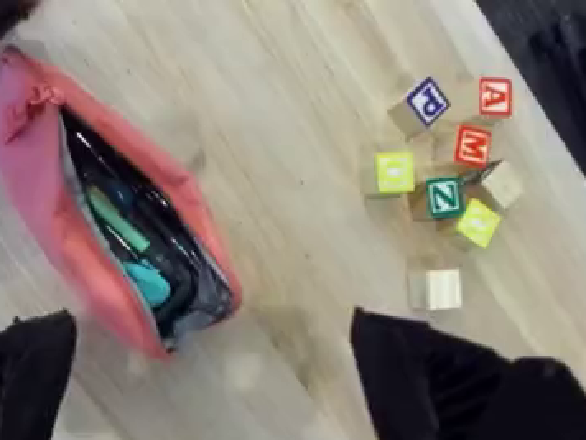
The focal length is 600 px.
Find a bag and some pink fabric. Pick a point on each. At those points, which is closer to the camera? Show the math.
Bag: pixel (106, 198), depth ≈ 42.2 cm
Pink fabric: pixel (28, 89), depth ≈ 35.2 cm
Compare the depths: 35.2 < 42.2
Answer: pink fabric
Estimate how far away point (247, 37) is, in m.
0.47
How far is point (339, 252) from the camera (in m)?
0.49
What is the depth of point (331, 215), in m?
0.49
